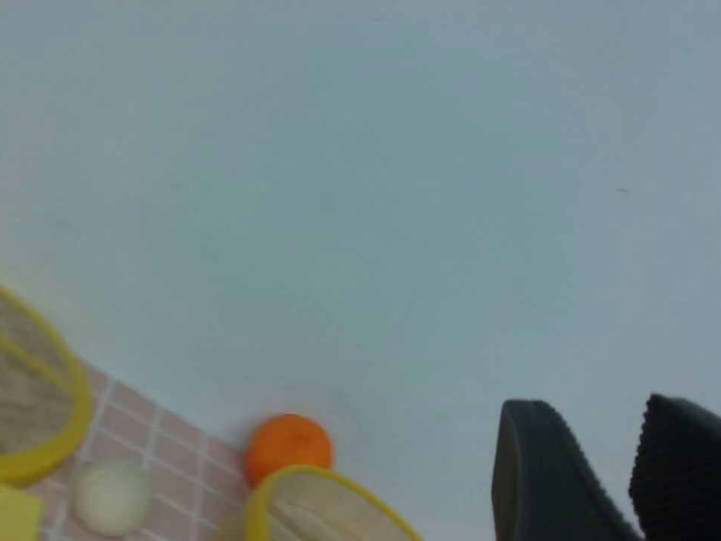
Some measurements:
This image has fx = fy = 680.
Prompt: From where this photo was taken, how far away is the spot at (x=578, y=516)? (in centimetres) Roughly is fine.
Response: Approximately 9 centimetres.

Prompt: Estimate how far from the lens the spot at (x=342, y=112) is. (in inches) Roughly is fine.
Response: Approximately 21 inches.

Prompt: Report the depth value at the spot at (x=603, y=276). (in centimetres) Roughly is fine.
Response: Approximately 61 centimetres.

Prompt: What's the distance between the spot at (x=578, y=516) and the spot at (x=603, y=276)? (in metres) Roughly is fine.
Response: Approximately 0.56 metres.

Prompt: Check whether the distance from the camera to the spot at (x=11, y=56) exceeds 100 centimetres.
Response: No.

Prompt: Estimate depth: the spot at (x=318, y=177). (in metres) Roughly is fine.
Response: Approximately 0.55 metres.

